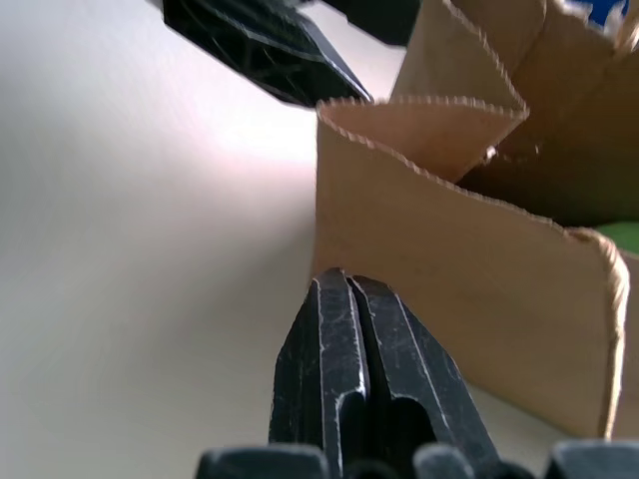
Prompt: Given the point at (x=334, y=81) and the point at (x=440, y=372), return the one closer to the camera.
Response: the point at (x=440, y=372)

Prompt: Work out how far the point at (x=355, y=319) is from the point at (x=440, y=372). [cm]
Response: 1.6 cm

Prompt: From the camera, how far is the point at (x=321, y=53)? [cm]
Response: 10.7 cm

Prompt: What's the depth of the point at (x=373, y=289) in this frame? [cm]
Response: 7.6 cm

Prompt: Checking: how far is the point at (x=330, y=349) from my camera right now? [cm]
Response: 6.2 cm

